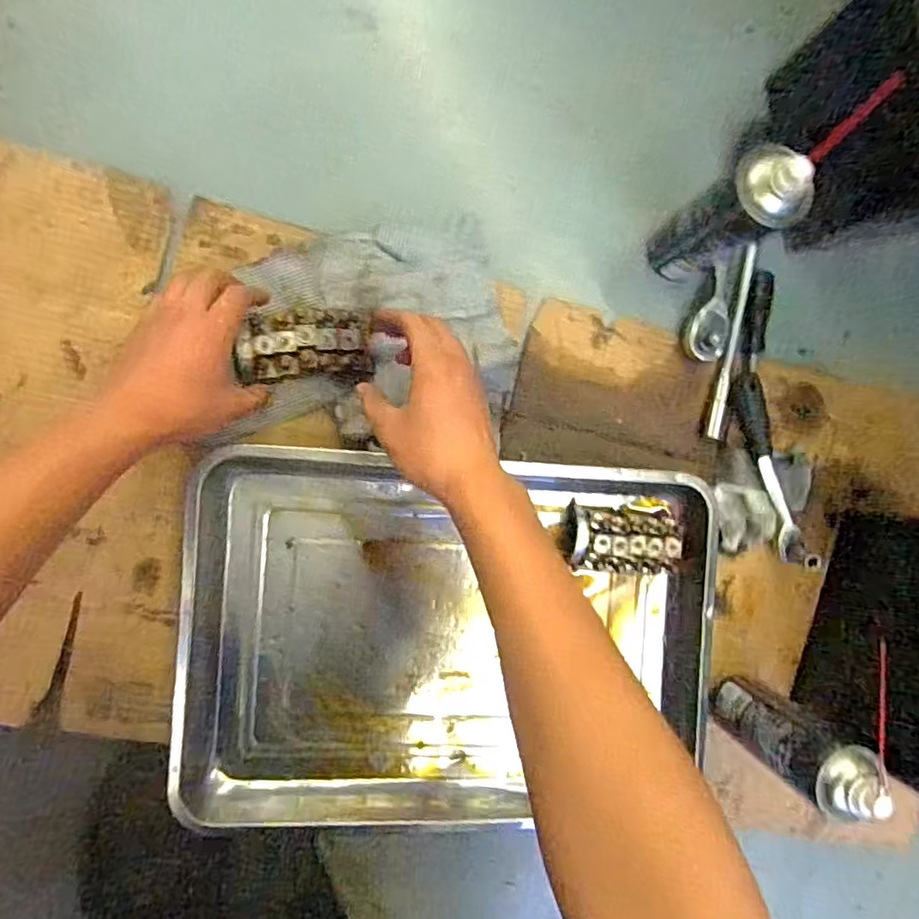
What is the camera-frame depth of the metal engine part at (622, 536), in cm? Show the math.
Opposite edges: (559, 533), (685, 545)
Physical size parallel to the image plane ≈ 12.6 cm
Apparent size = √((685 - 559)² + (545 - 533)²) = 127 px
Focal length ≈ 590 px
Depth = focal length · physical size / apparent size = 590 · 12.6 / 127 = 58.5 cm
